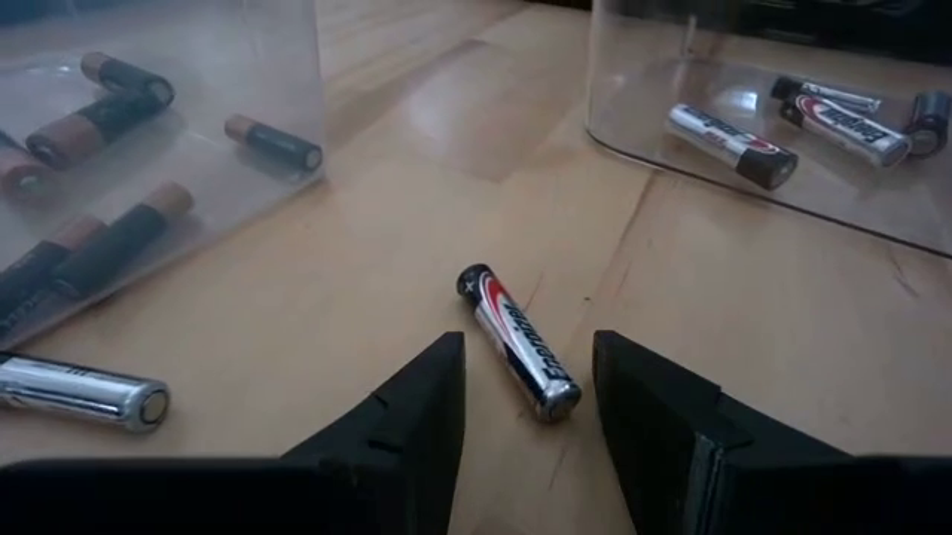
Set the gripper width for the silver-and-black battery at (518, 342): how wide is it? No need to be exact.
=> 0.01 metres.
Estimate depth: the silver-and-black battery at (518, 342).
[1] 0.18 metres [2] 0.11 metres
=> [2] 0.11 metres
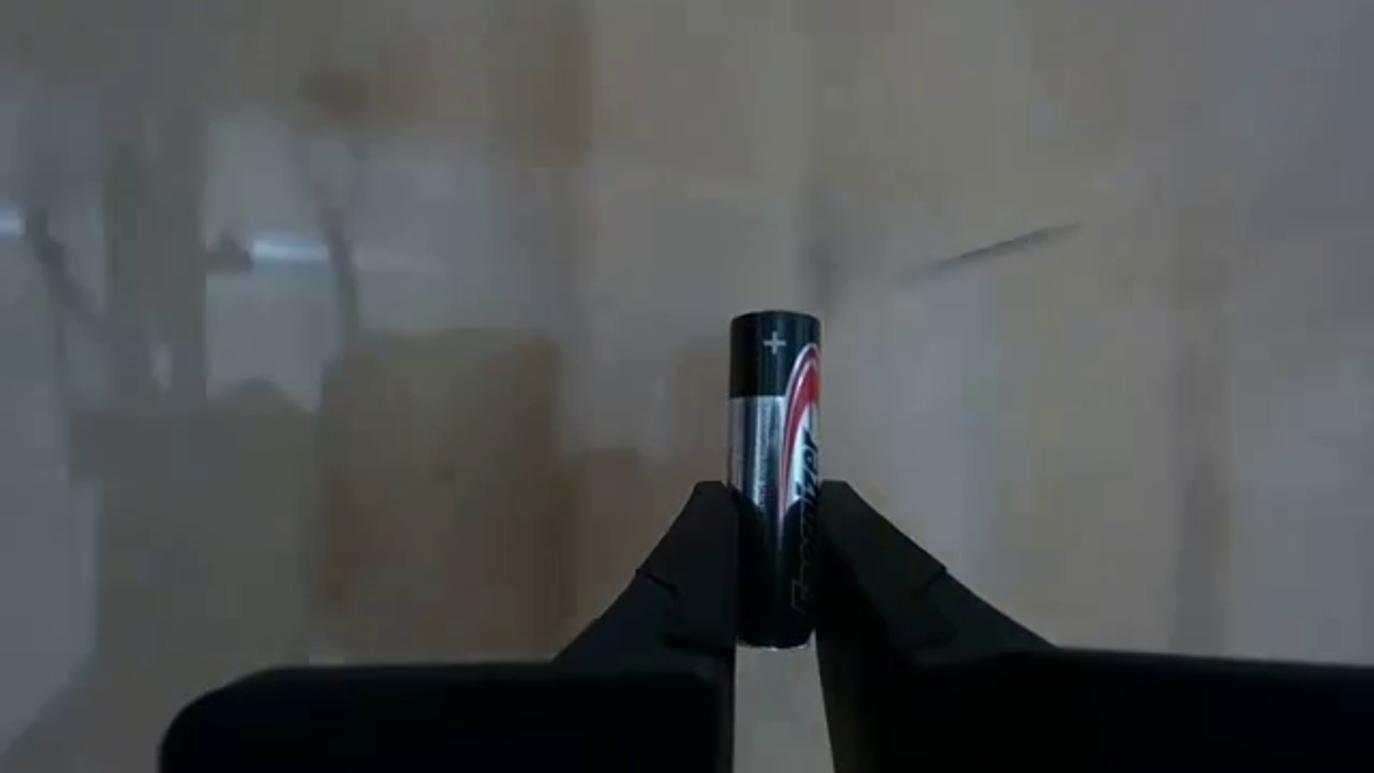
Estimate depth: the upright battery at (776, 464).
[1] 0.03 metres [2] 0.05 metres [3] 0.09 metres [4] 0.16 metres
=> [3] 0.09 metres
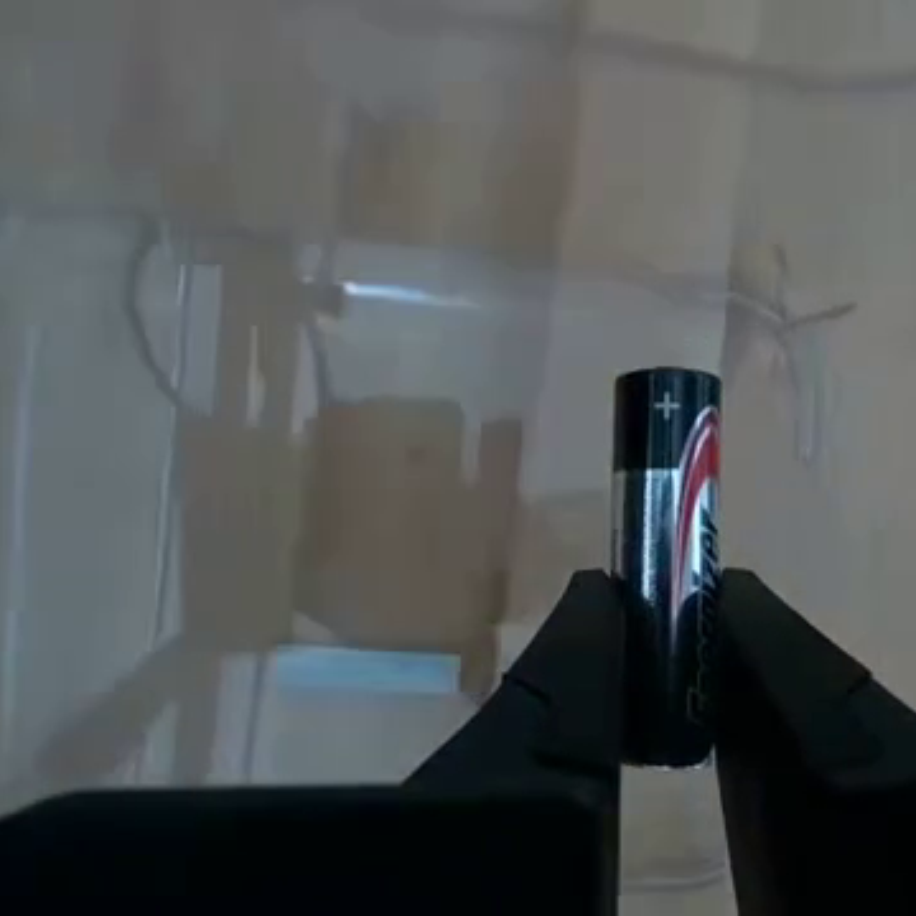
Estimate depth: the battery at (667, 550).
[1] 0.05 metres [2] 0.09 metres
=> [2] 0.09 metres
